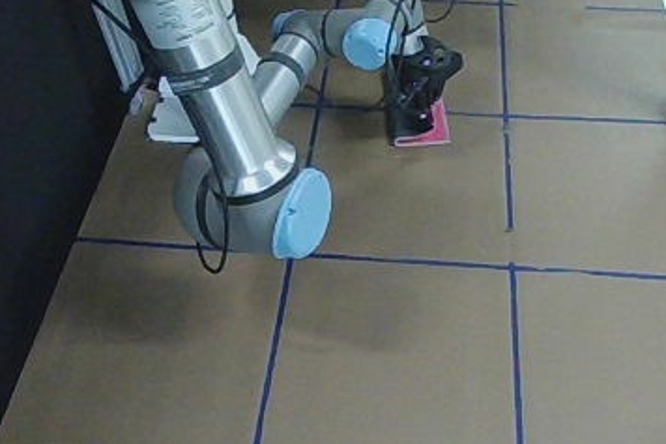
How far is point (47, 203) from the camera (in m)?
1.354
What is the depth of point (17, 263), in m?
1.253
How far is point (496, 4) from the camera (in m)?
1.692
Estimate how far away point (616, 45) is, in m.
1.603
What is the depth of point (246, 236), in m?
0.883
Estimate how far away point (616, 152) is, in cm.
140.2
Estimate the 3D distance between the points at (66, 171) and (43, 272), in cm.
22.3
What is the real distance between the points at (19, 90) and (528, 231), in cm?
93.4
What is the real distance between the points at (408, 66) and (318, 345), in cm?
52.0
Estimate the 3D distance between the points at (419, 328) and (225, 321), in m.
0.328
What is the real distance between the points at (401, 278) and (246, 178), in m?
0.461
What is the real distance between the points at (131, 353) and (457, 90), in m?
0.865
